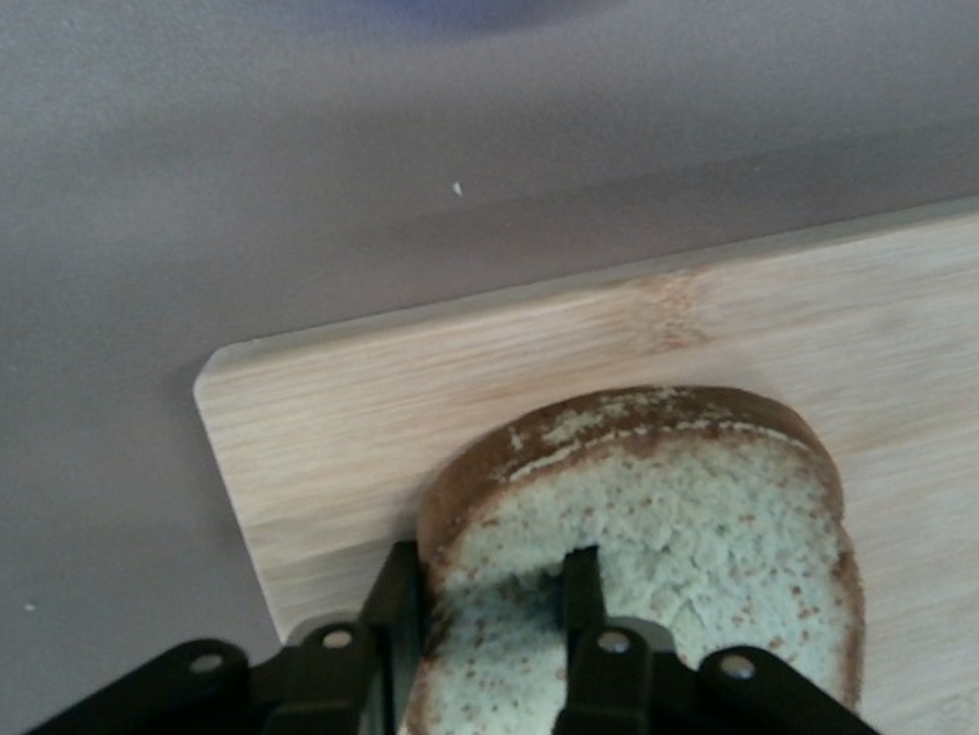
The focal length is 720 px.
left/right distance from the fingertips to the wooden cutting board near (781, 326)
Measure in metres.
Something like 0.064 metres right.
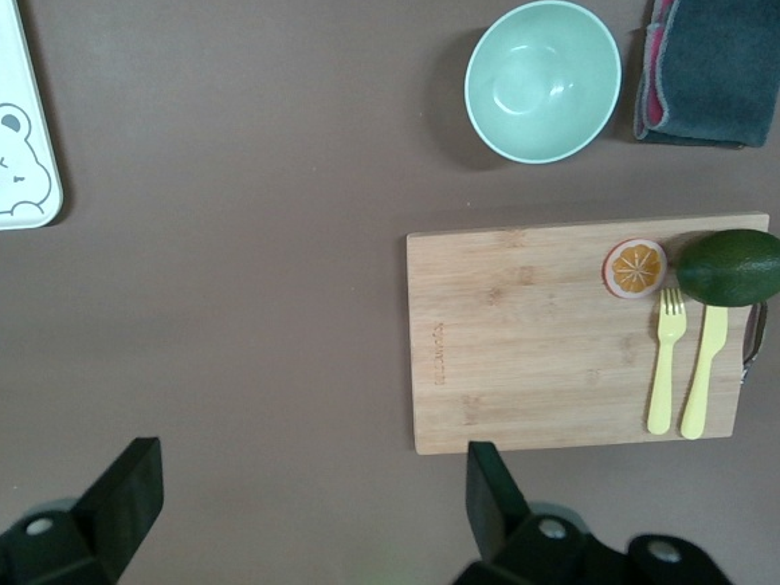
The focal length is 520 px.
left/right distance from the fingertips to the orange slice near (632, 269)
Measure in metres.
Something like 0.273 metres right.
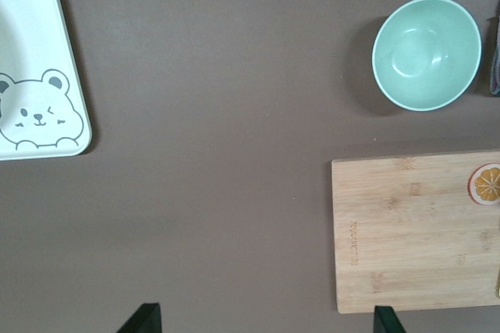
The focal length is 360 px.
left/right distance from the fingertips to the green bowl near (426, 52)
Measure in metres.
Something like 0.174 metres right.
